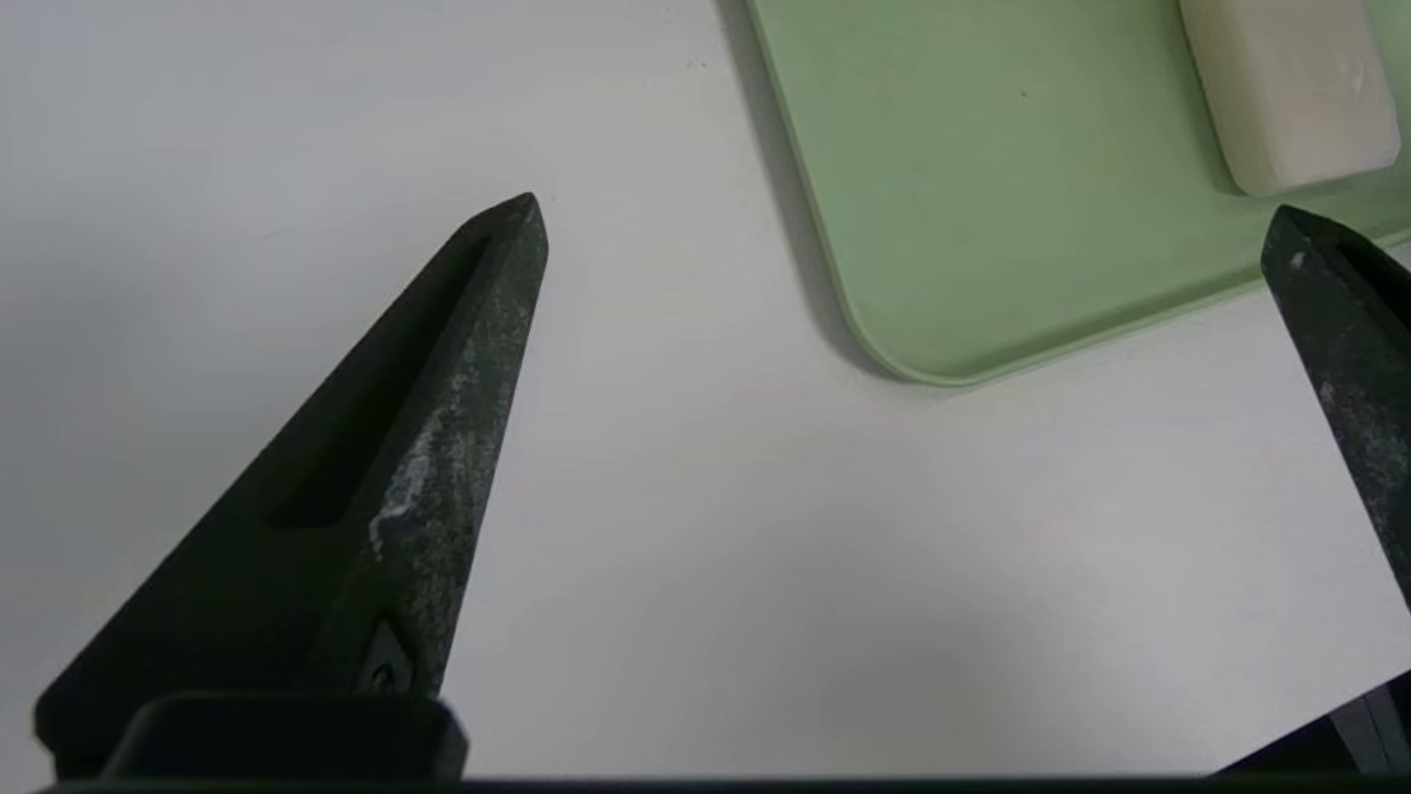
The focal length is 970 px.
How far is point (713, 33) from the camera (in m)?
0.303
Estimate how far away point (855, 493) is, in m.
0.288
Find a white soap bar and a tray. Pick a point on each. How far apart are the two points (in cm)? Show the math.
White soap bar: pixel (1285, 50), depth ~ 32.9 cm
Tray: pixel (1039, 220), depth ~ 32.1 cm
Gap in the image plane ~ 10.4 cm
Depth gap = 32.9 - 32.1 = 0.8 cm
Distance = sqrt(gap in the image plane**2 + depth gap**2) = sqrt(10.4**2 + 0.8**2) = 10.4 cm
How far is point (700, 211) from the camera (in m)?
0.291
